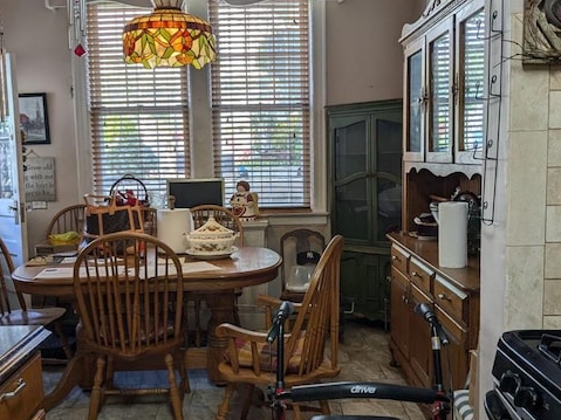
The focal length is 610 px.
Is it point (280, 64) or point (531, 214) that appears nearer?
point (531, 214)

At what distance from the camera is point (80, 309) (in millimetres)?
2864

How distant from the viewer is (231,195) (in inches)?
192

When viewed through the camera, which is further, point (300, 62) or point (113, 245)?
point (300, 62)

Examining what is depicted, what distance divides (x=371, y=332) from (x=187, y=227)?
1760 millimetres

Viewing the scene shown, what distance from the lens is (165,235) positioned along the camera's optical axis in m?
3.55

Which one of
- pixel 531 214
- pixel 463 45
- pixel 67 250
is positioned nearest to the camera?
pixel 531 214

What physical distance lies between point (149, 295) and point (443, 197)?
1.89 m

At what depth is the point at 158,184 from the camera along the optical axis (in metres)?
4.94

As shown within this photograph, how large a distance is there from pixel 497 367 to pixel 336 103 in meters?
3.53

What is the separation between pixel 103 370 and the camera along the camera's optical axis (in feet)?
10.1

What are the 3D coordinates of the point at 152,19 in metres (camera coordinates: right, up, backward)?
(-0.68, 1.01, -3.24)

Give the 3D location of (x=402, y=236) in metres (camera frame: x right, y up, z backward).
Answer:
(0.72, -0.16, -3.68)

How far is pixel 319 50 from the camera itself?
15.9 ft

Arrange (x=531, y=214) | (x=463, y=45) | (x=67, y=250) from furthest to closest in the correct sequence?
(x=67, y=250)
(x=463, y=45)
(x=531, y=214)

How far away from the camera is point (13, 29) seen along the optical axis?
4701 mm

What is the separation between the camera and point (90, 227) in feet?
11.3

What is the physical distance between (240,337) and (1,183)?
2744mm

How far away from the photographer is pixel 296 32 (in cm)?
486

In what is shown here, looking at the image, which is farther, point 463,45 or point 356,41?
point 356,41

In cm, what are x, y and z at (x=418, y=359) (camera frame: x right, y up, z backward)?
(69, -76, -312)

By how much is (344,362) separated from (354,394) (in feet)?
7.81

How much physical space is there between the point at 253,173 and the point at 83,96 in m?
1.48
